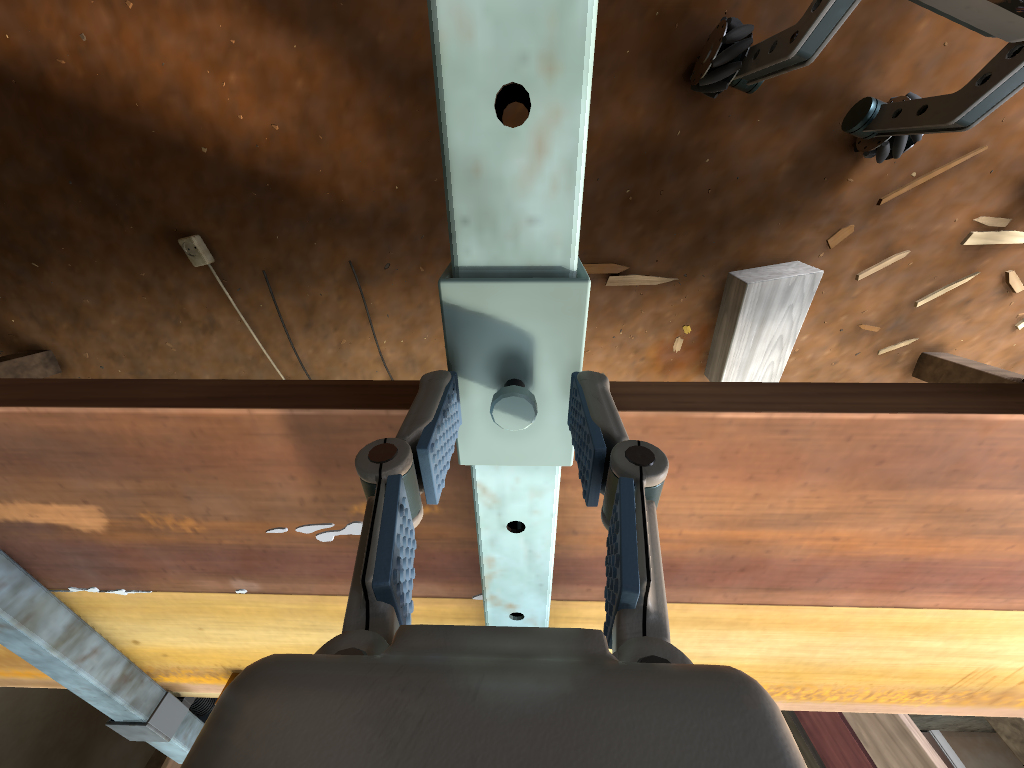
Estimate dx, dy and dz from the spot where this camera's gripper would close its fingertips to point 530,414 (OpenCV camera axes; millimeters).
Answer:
(6, -1, 4)

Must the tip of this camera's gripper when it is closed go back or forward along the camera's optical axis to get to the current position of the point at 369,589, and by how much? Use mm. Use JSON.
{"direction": "back", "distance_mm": 63}

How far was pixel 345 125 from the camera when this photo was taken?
32.32 inches

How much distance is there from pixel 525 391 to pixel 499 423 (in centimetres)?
1.6

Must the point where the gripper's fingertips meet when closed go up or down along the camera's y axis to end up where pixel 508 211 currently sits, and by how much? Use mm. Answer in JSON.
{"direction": "up", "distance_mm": 70}

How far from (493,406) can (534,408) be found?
0.050ft

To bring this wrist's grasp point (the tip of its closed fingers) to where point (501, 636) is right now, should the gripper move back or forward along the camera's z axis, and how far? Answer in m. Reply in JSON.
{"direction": "back", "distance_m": 0.080}

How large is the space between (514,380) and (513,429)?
21 mm

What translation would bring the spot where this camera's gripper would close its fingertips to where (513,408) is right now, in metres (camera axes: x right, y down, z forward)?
(0.000, -0.003, 0.003)

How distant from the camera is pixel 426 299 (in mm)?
1022

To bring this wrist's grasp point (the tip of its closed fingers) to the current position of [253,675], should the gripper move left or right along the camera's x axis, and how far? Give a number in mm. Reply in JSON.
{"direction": "left", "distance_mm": 33}

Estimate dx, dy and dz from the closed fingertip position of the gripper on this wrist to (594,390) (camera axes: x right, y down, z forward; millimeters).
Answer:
(28, -10, -8)

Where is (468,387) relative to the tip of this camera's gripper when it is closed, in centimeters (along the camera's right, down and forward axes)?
(-1.9, -1.1, 2.1)

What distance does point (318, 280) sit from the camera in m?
1.01

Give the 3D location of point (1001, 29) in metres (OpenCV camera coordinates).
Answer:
(0.641, -0.464, 0.490)

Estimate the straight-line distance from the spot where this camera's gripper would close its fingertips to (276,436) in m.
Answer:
0.19

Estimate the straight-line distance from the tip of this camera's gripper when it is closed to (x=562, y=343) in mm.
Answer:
35

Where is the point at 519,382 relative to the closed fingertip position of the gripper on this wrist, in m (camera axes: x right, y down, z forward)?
(0.002, -0.013, 0.016)

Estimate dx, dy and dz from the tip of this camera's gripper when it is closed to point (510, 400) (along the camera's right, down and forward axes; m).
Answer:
(-0.001, -0.006, 0.001)

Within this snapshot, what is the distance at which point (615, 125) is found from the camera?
0.81 meters
